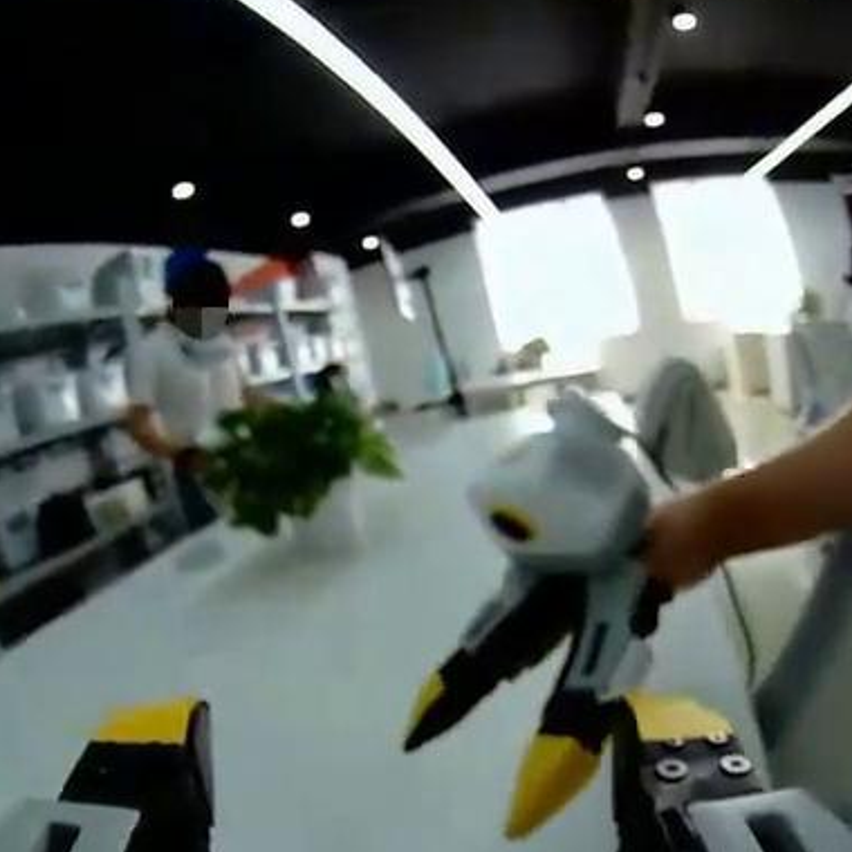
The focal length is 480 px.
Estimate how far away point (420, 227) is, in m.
5.002
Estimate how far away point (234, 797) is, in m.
0.320
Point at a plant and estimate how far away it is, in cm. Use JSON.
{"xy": [283, 456], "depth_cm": 77.9}
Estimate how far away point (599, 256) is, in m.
4.353
